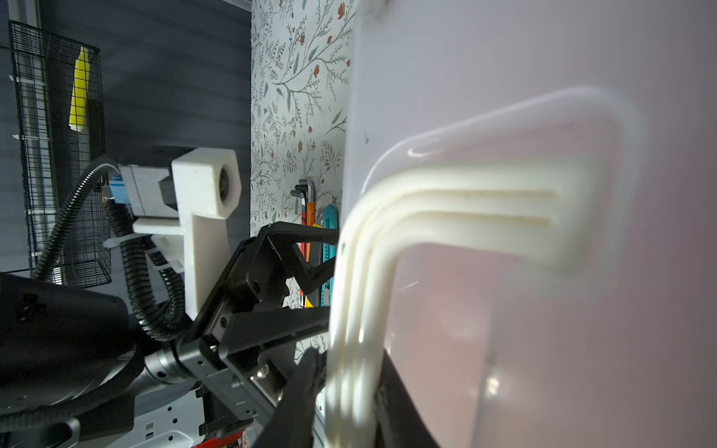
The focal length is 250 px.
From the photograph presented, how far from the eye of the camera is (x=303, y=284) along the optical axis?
0.22 meters

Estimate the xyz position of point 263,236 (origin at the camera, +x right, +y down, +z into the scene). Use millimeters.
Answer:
(-64, 13, 196)

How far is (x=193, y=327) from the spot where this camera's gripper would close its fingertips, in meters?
0.09

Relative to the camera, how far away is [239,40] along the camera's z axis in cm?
63.6

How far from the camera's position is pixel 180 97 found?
58.0 cm

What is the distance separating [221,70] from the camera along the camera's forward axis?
0.62 m

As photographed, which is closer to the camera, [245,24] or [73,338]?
[73,338]

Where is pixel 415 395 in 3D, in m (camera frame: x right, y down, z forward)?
(0.054, 0.129, 0.195)

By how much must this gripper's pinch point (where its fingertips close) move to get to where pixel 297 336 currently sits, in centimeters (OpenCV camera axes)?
(-2.3, 0.5, 3.2)

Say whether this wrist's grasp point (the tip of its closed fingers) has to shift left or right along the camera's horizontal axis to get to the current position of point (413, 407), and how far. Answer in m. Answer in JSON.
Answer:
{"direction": "right", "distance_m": 0.019}

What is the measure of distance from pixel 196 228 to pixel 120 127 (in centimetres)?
58.3

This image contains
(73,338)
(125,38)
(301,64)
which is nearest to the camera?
(73,338)

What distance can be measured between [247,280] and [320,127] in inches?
9.90

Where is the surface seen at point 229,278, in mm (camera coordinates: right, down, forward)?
(-75, 36, 164)

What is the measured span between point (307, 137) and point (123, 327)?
304 mm

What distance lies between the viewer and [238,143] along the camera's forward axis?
0.67 metres

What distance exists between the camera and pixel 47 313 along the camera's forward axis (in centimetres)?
12.4

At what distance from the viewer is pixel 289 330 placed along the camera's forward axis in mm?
123

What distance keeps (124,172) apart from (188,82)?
0.60m

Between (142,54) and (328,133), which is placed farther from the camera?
(142,54)

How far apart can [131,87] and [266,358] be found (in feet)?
2.17

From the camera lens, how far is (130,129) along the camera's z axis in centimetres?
53.7

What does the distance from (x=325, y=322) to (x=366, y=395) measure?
0.180 feet

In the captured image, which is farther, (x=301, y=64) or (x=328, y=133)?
(x=301, y=64)

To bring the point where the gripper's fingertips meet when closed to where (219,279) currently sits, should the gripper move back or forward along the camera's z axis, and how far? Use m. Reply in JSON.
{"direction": "forward", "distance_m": 0.072}

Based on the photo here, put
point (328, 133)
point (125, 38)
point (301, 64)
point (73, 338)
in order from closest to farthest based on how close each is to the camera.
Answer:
point (73, 338)
point (328, 133)
point (301, 64)
point (125, 38)

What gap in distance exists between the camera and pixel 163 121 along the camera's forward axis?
568 mm
